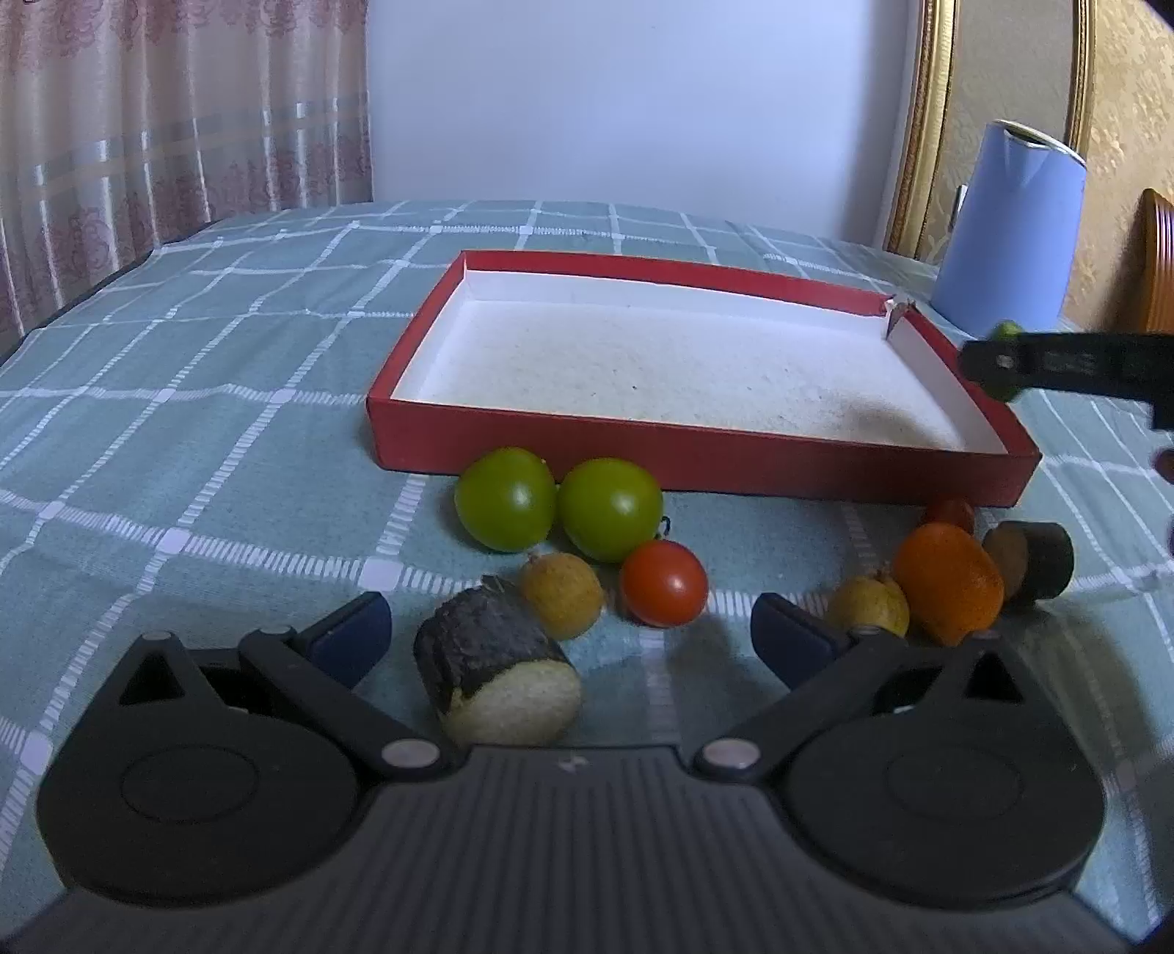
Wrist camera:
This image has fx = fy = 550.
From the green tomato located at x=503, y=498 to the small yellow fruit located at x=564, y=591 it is 0.04 metres.
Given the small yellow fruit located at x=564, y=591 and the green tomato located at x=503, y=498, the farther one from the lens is the green tomato.
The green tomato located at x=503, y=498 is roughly 0.03 metres across.
